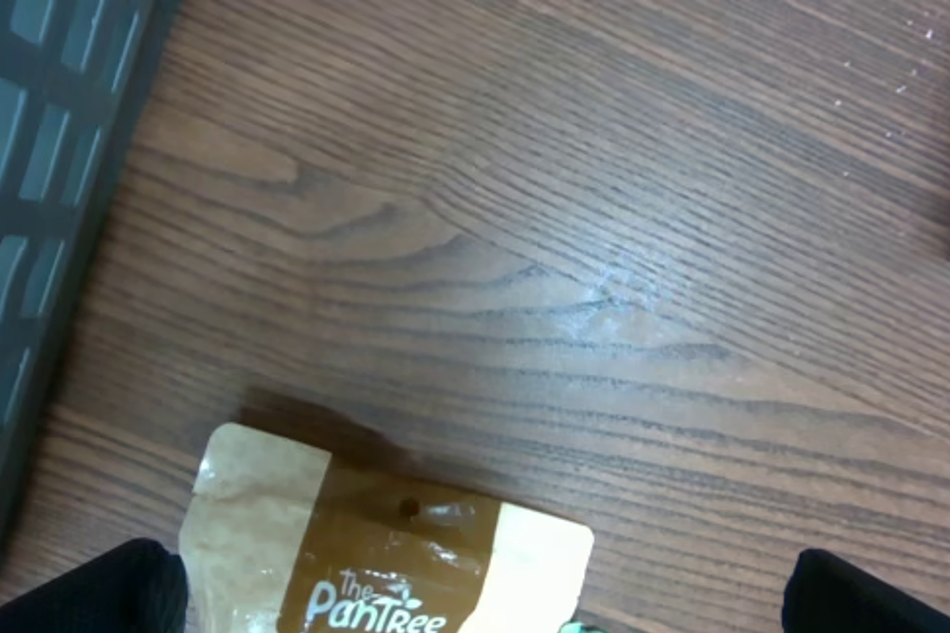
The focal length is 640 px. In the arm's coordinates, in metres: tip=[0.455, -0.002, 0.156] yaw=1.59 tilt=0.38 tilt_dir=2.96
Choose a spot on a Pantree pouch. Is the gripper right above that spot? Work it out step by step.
Pantree pouch: at (386, 585)
Going straight down, the gripper lands at: (443, 404)
Gap right in the image ~ -0.021 m
Gap up in the image ~ -0.060 m
Image right, in the arm's axes = (cos(yaw), sin(yaw)) = (cos(1.59), sin(1.59)) = (-0.019, 1.000)
Image up, in the arm's axes = (-sin(yaw), cos(yaw)) = (-1.000, -0.019)
Move = gap right * image right + gap up * image up = -0.021 * (-0.019, 1.000) + (-0.060) * (-1.000, -0.019) = (0.060, -0.020) m
Target = tip + move = (0.455, -0.002) + (0.060, -0.020) = (0.515, -0.022) m
Distance to move = sqrt(0.060**2 + (-0.020)**2) = 0.063 m
Lined up (within 0.02 m)? 0.063 >= 0.02, so no
